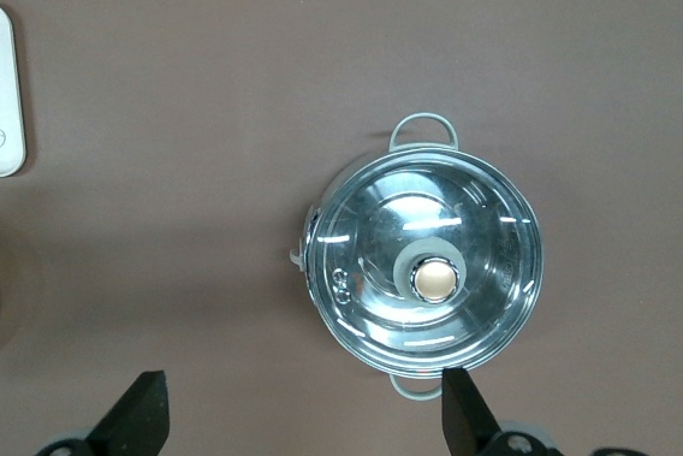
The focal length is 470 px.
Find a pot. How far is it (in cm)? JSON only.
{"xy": [426, 276], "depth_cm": 43.3}
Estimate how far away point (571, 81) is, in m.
0.585
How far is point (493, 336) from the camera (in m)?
0.499
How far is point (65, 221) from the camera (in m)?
0.611
